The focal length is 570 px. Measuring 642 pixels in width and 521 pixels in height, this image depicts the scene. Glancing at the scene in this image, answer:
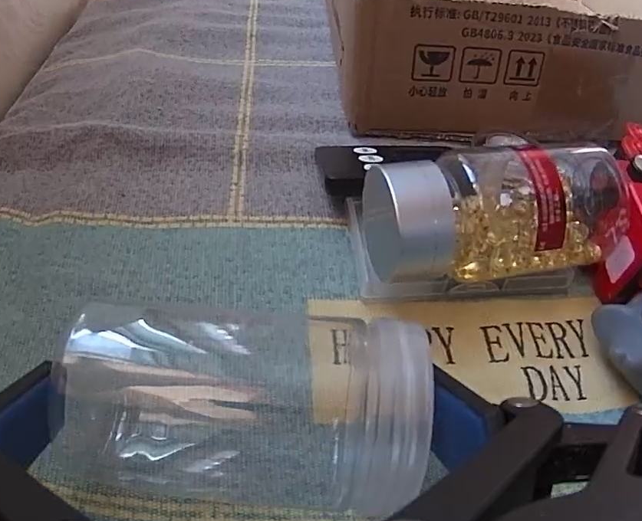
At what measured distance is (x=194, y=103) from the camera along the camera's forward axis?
29.8cm

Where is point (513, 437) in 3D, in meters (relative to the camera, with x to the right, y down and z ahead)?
(0.032, 0.029, 0.087)

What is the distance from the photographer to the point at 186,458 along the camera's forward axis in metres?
0.126

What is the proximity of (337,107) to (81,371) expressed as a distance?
0.224 meters

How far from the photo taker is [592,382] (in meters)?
0.188

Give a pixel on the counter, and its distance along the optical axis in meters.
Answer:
(155, 149), 0.265 meters

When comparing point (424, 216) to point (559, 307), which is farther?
point (559, 307)

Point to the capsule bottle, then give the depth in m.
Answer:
(492, 211), 0.176 m

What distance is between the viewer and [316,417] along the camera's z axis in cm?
12.7

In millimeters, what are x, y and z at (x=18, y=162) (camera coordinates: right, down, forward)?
(-149, -48, 253)

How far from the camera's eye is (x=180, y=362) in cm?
12.9

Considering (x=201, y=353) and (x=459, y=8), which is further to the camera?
(x=459, y=8)

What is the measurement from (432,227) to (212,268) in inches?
3.52

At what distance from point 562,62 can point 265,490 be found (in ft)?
0.791

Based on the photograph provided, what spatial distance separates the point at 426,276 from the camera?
184 millimetres

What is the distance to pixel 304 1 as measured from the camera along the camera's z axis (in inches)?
16.70

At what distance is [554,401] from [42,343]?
18.0 centimetres

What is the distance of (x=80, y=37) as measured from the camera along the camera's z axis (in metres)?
0.364

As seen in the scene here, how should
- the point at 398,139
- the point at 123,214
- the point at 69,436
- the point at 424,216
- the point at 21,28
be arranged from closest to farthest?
the point at 69,436
the point at 424,216
the point at 123,214
the point at 398,139
the point at 21,28
